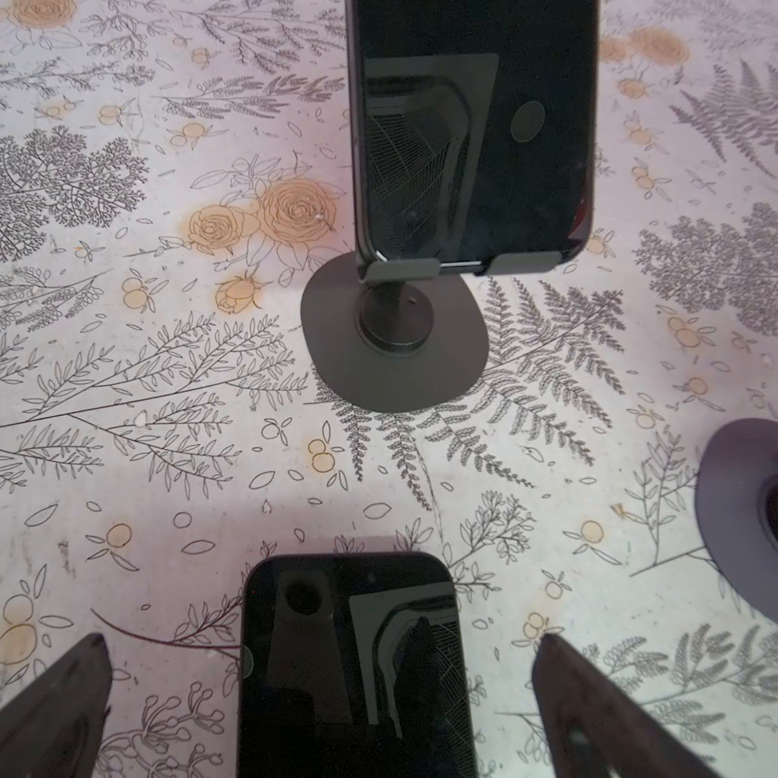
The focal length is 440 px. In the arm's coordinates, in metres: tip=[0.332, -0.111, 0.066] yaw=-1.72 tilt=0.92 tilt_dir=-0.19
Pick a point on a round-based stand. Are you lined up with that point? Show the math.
Round-based stand: at (397, 341)
Where the gripper would land if lowered vertically: (319, 643)
Gap right in the image ≈ 0.032 m
Gap up in the image ≈ 0.105 m
Image right, in the arm's axes = (cos(yaw), sin(yaw)) = (cos(-1.72), sin(-1.72)) = (-0.149, -0.989)
Image up, in the arm's axes = (-sin(yaw), cos(yaw)) = (0.989, -0.149)
Move = gap right · image right + gap up · image up = 0.032 · (-0.149, -0.989) + 0.105 · (0.989, -0.149) = (0.099, -0.047) m
New position = tip + move = (0.332, -0.111) + (0.099, -0.047) = (0.431, -0.158) m
Distance to move = √(0.099² + (-0.047)²) = 0.110 m
Lined up (within 0.02 m)? 0.110 ≥ 0.02, so no
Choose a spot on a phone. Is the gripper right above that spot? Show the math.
Phone: at (353, 687)
Where the gripper would land if lowered vertically: (319, 643)
Gap right in the image ≈ 0.011 m
Gap up in the image ≈ -0.012 m
Image right, in the arm's axes = (cos(yaw), sin(yaw)) = (cos(-1.72), sin(-1.72)) = (-0.149, -0.989)
Image up, in the arm's axes = (-sin(yaw), cos(yaw)) = (0.989, -0.149)
Move = gap right · image right + gap up · image up = 0.011 · (-0.149, -0.989) + (-0.012) · (0.989, -0.149) = (-0.014, -0.009) m
New position = tip + move = (0.332, -0.111) + (-0.014, -0.009) = (0.318, -0.120) m
Distance to move = √((-0.014)² + (-0.009)²) = 0.017 m
Lined up (within 0.02 m)? 0.017 < 0.02, so yes
